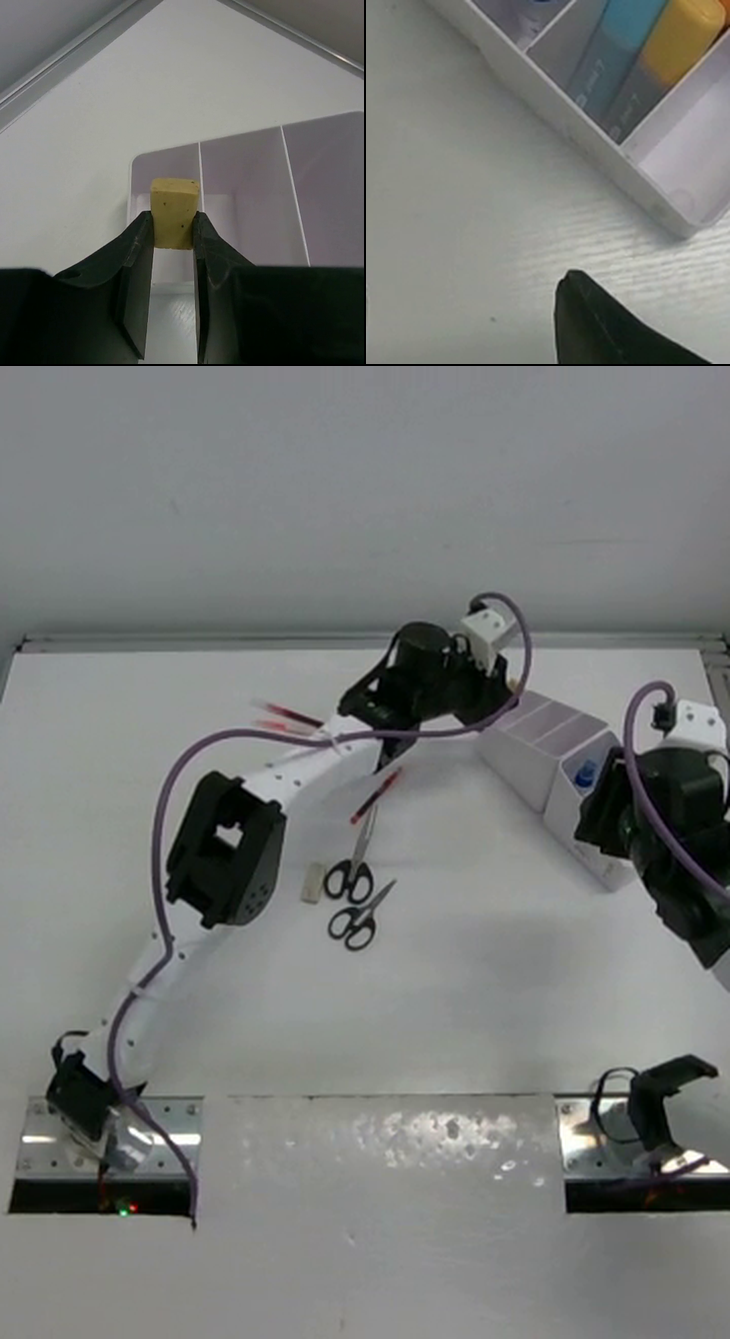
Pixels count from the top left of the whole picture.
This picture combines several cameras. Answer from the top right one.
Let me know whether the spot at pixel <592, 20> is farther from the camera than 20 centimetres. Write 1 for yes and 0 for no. 1
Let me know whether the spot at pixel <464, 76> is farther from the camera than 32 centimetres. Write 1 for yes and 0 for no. 1
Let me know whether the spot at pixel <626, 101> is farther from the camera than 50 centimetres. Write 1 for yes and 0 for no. 0
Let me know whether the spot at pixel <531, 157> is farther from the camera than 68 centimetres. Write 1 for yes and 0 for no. 0
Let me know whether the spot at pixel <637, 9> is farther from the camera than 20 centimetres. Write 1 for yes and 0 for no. 1
